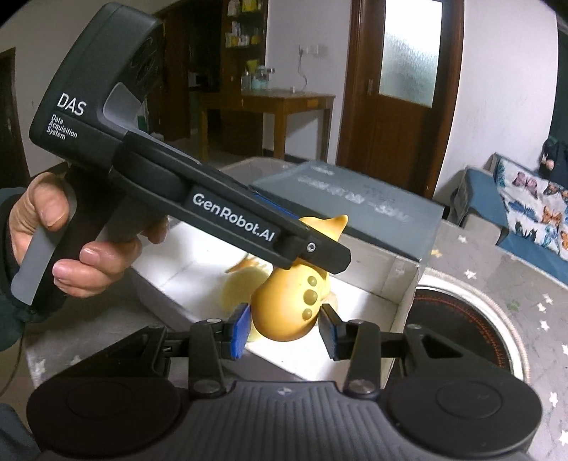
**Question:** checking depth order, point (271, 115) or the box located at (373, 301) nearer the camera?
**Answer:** box located at (373, 301)

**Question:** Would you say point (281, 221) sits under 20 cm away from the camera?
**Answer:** Yes.

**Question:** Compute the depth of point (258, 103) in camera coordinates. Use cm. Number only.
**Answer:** 140

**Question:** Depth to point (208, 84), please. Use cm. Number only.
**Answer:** 309

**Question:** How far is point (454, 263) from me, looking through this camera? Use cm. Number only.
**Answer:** 39

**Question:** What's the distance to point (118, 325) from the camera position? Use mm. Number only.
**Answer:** 260

